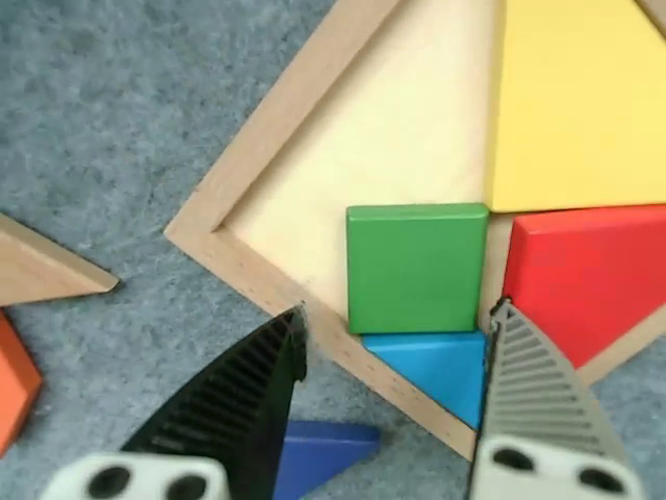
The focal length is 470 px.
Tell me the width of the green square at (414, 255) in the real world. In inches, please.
About 1.4 in
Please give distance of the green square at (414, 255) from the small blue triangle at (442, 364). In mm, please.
About 36 mm
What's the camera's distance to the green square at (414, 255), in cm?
About 12.2 cm
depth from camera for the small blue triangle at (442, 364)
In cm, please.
About 13.6 cm
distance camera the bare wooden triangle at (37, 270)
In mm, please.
About 129 mm
